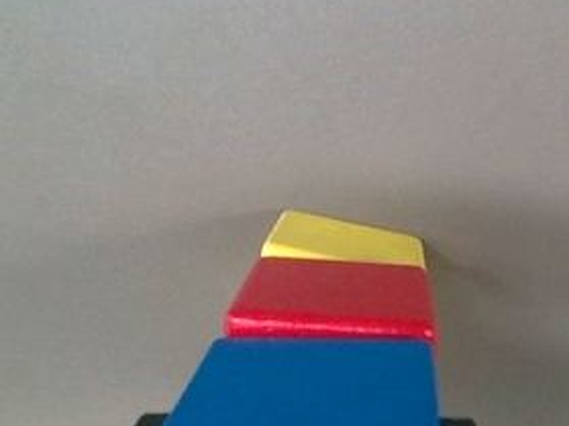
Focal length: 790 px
camera-to-red block at (335, 298) distance = 19.4 cm
depth to the spot at (64, 160) = 28.3 cm
farthest of the spot at (559, 86) and the spot at (221, 392) = the spot at (559, 86)
sensor-to-spot at (225, 276) distance = 28.5 cm
